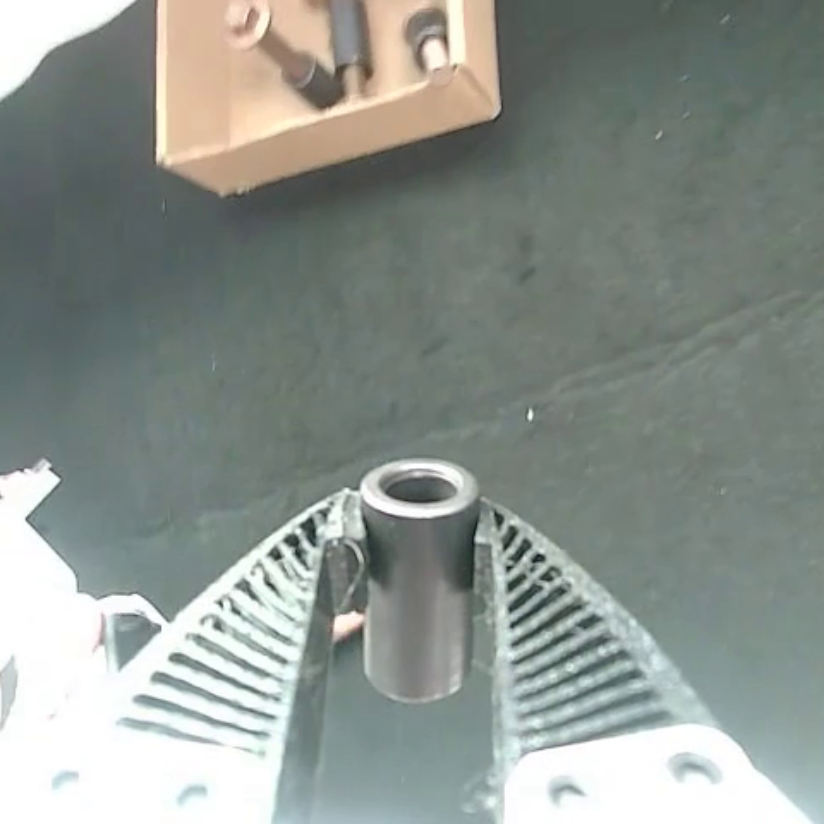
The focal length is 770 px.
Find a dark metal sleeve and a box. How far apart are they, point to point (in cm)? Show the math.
Dark metal sleeve: at (414, 596), depth ≈ 12.8 cm
Box: at (224, 155), depth ≈ 34.6 cm
Difference in the image plane ≈ 17.4 cm
Depth difference = 34.6 - 12.8 = 21.8 cm
Straight-line distance = sqrt(difference in the image plane^2 + depth difference^2) = sqrt(17.4^2 + 21.8^2) = 27.9 cm
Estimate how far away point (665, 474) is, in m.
0.277
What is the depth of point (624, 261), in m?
0.294
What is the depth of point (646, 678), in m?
0.091
